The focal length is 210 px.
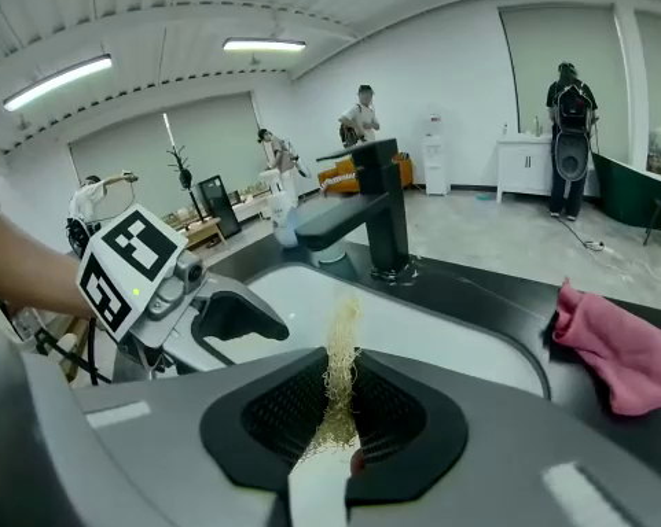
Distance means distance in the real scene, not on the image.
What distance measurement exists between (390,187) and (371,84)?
152.45 inches

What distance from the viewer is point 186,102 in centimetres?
263.3

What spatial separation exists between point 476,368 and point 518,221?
2320 millimetres

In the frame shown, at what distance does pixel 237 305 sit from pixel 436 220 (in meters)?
2.350

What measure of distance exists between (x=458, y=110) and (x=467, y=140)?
0.452 metres

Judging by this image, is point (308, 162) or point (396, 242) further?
point (308, 162)

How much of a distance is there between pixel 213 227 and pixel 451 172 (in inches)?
146.48

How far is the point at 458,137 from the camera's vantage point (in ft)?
7.735

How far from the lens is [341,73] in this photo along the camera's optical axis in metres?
2.912

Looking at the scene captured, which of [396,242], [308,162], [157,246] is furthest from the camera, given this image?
[308,162]

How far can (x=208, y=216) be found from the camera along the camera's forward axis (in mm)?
3211

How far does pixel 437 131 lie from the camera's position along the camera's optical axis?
2.372 m

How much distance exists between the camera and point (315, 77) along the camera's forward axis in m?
3.276

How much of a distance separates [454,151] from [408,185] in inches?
38.08

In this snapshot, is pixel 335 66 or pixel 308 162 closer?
pixel 335 66

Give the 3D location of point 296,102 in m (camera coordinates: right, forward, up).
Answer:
(-0.816, 3.866, 3.593)

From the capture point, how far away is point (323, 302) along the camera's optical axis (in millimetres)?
337

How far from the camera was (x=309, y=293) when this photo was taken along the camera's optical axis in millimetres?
361

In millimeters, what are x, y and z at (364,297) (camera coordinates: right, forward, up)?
(49, 293, -48)

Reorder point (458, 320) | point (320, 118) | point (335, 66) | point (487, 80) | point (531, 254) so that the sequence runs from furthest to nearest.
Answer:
point (320, 118), point (335, 66), point (487, 80), point (531, 254), point (458, 320)

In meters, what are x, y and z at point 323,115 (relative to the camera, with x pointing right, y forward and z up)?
(-0.172, 3.682, 3.029)

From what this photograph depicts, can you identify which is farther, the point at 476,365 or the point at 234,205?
the point at 234,205

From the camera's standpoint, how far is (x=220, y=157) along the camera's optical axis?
11.097 feet
